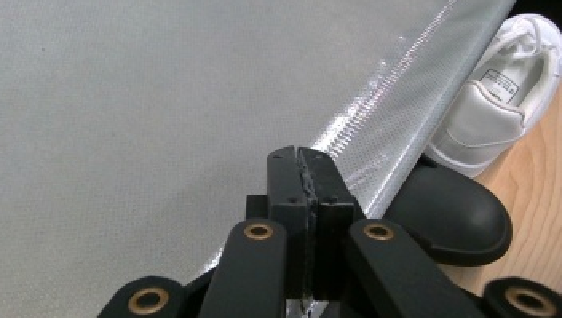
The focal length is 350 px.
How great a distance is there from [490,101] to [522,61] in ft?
0.420

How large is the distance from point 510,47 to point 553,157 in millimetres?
139

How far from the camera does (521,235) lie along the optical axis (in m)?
0.344

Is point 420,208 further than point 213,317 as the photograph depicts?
Yes

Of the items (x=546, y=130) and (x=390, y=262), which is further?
(x=546, y=130)

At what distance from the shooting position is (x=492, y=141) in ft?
0.991

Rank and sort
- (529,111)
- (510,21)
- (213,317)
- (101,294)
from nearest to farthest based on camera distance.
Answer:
(213,317)
(101,294)
(529,111)
(510,21)

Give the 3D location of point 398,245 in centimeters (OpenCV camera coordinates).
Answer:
(2.4, 1.8, 7.1)

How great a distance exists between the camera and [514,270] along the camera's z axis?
12.77 inches

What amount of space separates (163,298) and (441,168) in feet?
0.998

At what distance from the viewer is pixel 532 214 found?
35.9 centimetres

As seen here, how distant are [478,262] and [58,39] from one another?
0.321 metres

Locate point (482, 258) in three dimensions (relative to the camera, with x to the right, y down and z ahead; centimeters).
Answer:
(15.8, 7.8, 27.6)

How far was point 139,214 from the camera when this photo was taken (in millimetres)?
136

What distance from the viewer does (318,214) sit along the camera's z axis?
0.271ft

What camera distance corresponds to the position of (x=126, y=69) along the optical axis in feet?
0.560

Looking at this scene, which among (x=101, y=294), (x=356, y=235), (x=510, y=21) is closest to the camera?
(x=356, y=235)

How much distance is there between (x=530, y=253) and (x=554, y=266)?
0.023m

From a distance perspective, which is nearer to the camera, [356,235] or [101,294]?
[356,235]

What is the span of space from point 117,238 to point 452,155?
0.956ft

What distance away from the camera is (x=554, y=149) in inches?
16.14

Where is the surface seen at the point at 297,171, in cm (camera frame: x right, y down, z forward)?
(0.5, 0.4, 9.8)

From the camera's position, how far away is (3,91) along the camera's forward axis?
151mm
